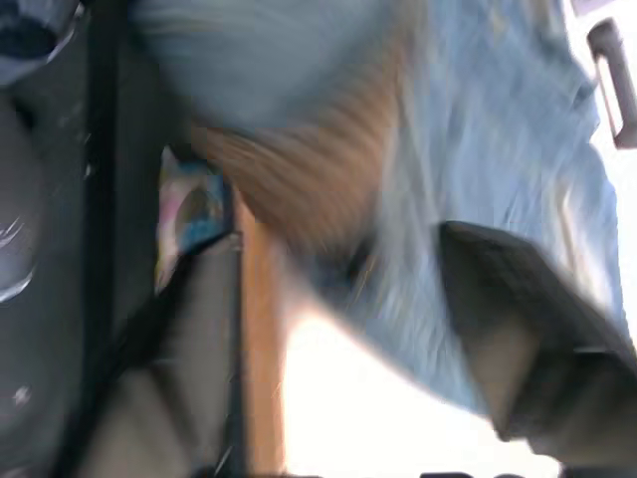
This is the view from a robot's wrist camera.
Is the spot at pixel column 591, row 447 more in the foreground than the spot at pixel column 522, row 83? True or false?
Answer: True
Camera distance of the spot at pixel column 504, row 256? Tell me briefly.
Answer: 7.7 cm from the camera.
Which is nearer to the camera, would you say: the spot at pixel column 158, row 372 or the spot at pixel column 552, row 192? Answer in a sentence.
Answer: Pretty sure it's the spot at pixel column 158, row 372.
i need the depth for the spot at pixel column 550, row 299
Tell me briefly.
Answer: Around 7.5 cm.
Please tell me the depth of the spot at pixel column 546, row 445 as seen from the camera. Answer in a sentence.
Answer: Its depth is about 7.8 cm.
